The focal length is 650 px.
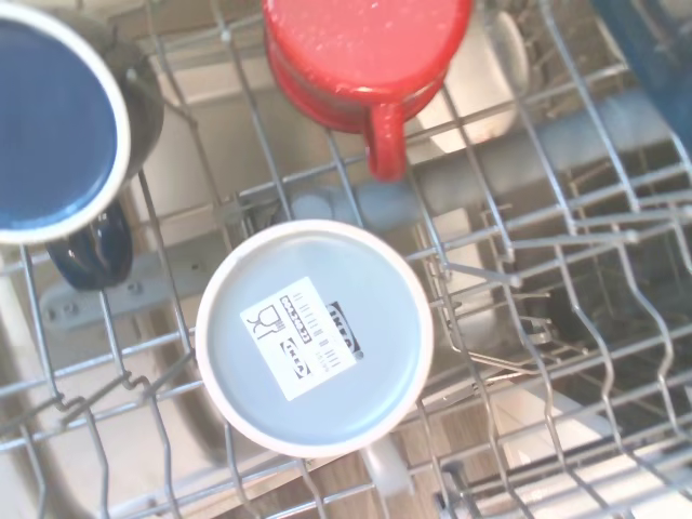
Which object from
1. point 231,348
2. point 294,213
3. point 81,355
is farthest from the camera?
point 81,355

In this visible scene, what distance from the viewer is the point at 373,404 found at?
20.7cm

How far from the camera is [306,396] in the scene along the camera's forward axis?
0.678ft

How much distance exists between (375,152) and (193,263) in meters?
0.131

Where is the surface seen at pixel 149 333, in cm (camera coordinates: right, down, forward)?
(-17.6, 6.0, 55.6)

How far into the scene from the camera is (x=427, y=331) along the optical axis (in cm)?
20.5

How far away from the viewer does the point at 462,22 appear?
24.5cm

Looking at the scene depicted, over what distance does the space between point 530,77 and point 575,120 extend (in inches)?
11.15

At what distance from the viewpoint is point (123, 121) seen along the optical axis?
22.8 centimetres

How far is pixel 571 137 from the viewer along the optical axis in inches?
12.84

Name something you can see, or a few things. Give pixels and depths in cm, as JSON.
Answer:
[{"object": "red mug", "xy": [362, 53], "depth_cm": 24.2}, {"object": "blue mug", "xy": [53, 119], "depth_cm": 22.7}]

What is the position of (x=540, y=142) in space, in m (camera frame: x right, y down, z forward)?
(0.091, -0.060, 0.322)

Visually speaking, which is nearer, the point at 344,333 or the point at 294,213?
the point at 344,333

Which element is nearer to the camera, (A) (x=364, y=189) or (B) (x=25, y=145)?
(B) (x=25, y=145)

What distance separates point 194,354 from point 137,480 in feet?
1.059

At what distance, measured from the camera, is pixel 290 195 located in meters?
0.328

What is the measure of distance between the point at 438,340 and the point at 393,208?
0.371m

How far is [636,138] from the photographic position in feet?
1.068
